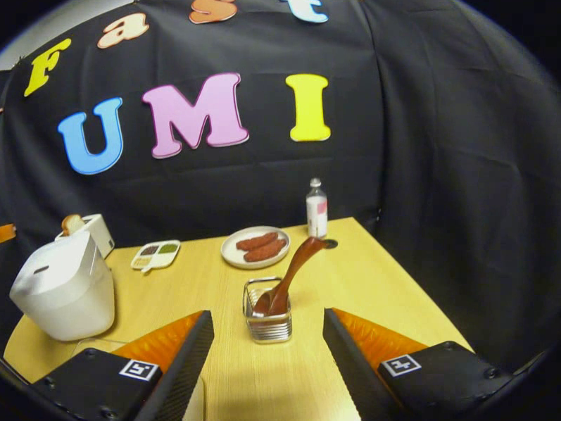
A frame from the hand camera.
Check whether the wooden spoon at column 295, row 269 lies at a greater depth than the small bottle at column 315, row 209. No.
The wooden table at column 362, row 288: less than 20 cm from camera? No.
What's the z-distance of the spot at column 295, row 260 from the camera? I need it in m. 0.346
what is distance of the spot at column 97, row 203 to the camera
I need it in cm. 66.3
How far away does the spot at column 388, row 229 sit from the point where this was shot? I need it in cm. 93.9
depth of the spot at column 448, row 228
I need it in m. 0.652
